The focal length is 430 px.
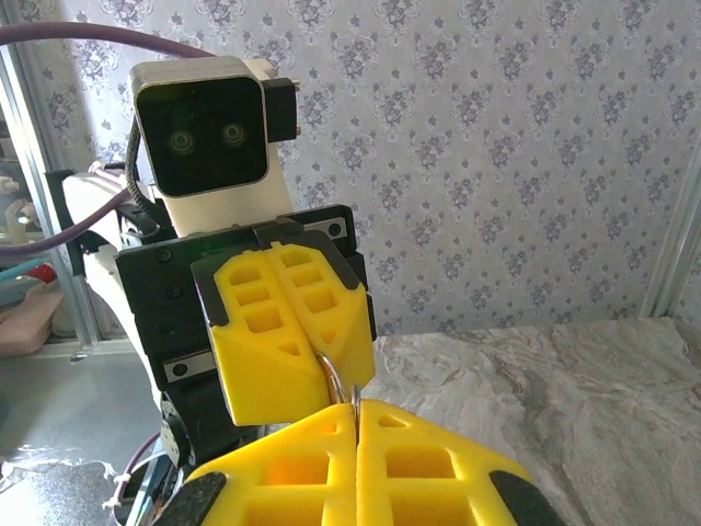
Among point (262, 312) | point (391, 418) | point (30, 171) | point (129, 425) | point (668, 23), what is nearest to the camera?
point (391, 418)

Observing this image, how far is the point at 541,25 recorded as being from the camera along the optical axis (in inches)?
23.66

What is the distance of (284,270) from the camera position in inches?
5.84

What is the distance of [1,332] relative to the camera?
2.190 ft

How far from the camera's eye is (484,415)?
21.57 inches

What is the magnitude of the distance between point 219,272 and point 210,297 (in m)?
0.014

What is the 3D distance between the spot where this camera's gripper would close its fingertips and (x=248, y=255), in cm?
8.4

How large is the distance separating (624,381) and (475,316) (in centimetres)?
25.5

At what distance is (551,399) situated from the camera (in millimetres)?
575

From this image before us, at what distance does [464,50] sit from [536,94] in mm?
132

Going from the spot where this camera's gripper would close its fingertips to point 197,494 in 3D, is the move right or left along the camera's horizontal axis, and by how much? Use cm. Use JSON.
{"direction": "left", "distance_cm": 2.3}

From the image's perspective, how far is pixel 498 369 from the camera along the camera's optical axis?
0.630m

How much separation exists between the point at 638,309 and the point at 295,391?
91.7 cm

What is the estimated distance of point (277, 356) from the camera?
0.116 meters

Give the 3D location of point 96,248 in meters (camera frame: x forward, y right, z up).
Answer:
(0.439, -0.264, 0.016)

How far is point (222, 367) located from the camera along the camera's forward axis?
0.123 meters

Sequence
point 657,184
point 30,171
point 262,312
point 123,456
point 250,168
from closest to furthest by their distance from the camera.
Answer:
point 262,312, point 250,168, point 123,456, point 30,171, point 657,184

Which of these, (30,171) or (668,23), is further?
(668,23)

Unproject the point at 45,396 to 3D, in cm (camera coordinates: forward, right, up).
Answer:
(57.7, -41.8, -18.1)

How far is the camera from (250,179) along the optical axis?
171mm

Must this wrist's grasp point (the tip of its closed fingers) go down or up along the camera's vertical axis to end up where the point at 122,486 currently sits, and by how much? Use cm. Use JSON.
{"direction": "down", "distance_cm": 19.9}

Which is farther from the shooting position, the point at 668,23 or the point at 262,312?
the point at 668,23

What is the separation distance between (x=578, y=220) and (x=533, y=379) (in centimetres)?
30.1

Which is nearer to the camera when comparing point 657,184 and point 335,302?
point 335,302

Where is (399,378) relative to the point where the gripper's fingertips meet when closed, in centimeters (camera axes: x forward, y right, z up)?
(52.2, 6.7, -13.0)

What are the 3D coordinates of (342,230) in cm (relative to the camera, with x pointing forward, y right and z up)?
(20.5, -0.5, 1.6)

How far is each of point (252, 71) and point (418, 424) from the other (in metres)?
0.133
